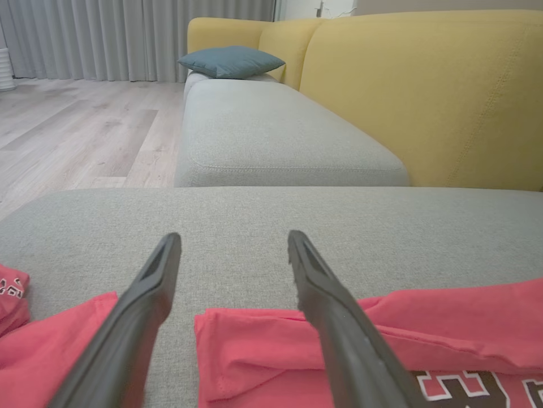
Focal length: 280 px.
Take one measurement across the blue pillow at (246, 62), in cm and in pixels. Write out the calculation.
Physical size ≈ 66.2 cm
Endpoints: (177, 60), (285, 64)
Size in pixels = √((285 − 177)² + (64 − 60)²) = 108 px
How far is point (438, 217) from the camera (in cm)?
37.5
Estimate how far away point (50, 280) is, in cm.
26.0
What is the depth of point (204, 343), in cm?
18.0
